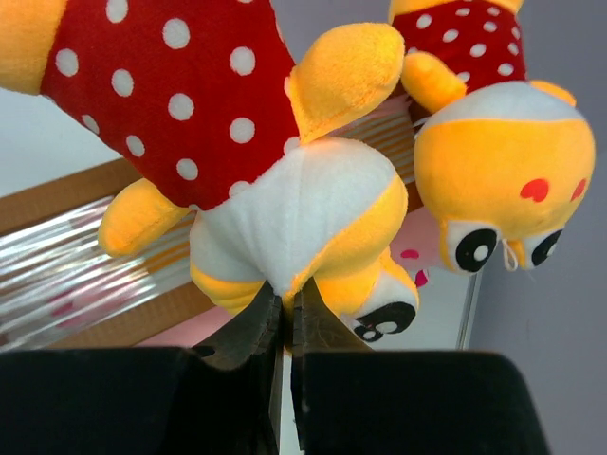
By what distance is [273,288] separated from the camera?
120 millimetres

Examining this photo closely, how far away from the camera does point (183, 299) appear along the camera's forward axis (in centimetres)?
21.5

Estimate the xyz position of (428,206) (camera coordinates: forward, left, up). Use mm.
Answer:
(229, -75, 15)

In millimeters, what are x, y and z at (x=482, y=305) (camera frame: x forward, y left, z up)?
(625, -297, -127)

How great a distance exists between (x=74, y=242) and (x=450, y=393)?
23.1 centimetres

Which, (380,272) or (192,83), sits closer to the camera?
(192,83)

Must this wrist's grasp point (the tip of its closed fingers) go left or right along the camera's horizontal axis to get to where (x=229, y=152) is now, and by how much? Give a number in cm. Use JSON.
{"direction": "left", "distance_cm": 2.0}

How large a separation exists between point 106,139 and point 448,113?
0.170 meters

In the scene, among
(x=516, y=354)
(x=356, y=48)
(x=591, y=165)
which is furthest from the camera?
(x=516, y=354)

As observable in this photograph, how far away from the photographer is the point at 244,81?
0.381 ft

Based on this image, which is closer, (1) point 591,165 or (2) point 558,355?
(1) point 591,165

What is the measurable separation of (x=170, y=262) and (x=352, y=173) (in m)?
0.146

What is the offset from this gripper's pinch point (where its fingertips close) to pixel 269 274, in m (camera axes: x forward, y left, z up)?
(-0.023, 0.007, 0.004)

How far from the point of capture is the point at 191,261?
0.159 meters

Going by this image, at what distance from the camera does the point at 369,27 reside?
112 millimetres

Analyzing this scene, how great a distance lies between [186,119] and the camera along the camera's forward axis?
11.9 cm

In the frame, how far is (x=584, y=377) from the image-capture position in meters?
0.439

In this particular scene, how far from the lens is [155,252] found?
0.225 m

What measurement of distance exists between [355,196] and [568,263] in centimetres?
51.3

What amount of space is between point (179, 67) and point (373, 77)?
58 millimetres

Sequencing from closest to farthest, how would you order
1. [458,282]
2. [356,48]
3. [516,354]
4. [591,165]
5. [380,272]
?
[356,48] < [380,272] < [591,165] < [516,354] < [458,282]

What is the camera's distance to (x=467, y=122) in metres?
0.197

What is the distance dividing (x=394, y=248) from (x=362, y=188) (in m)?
0.215

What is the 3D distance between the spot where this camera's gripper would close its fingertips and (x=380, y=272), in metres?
0.040

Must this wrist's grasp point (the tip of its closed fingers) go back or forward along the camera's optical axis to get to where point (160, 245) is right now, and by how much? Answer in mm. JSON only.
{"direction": "forward", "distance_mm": 77}

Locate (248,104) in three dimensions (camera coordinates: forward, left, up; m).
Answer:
(0.119, 0.018, 0.040)

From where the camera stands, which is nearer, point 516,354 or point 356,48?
point 356,48
